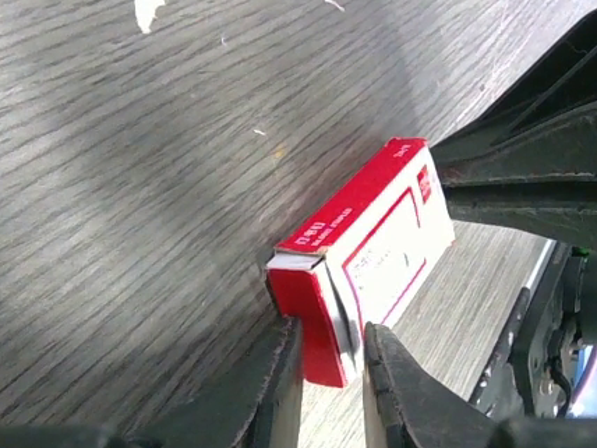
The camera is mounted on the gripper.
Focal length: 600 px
**ok so the point at (458, 137) and the point at (53, 285), which one is further away from the camera in this shot**
point at (458, 137)

**how far apart the point at (511, 126) and the point at (35, 101)
I need it in cm. Number only.**
12.8

**Depth to the point at (511, 126), please. I need it in cm. Number only.**
17.4

**Tell me the distance from the viewpoint to the point at (537, 406). I need it in cm. Number only.**
31.7

**Estimate the distance that separates the point at (113, 95) and the point at (458, 137). I need it in cm. Number only.**
11.6

